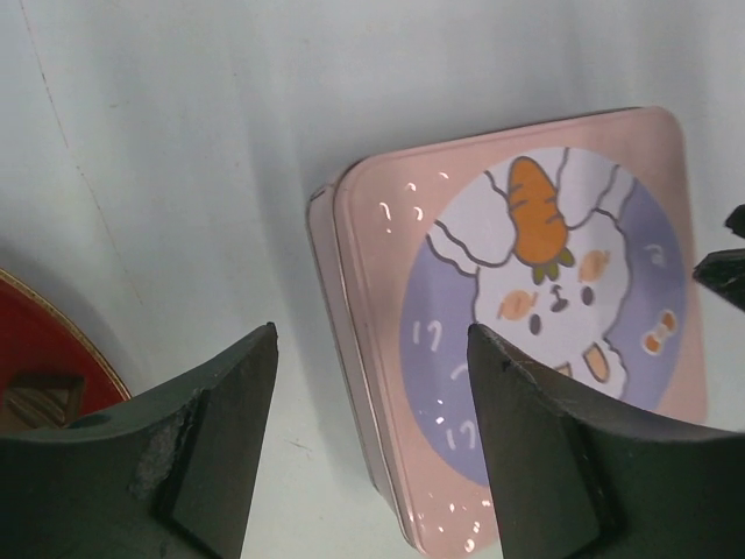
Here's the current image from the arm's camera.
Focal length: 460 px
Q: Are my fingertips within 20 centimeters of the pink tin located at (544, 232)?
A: yes
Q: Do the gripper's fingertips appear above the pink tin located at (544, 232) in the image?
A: no
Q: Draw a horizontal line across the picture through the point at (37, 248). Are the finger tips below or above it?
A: below
